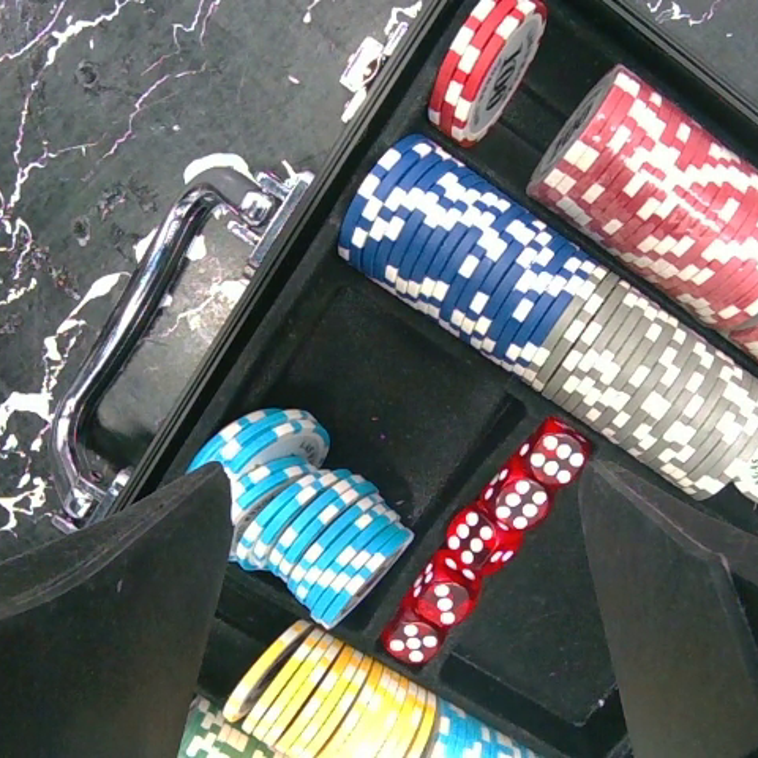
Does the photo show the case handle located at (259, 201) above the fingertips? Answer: yes
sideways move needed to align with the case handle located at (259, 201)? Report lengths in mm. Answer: left by 39 millimetres
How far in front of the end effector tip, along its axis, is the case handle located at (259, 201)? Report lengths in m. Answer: around 0.076 metres
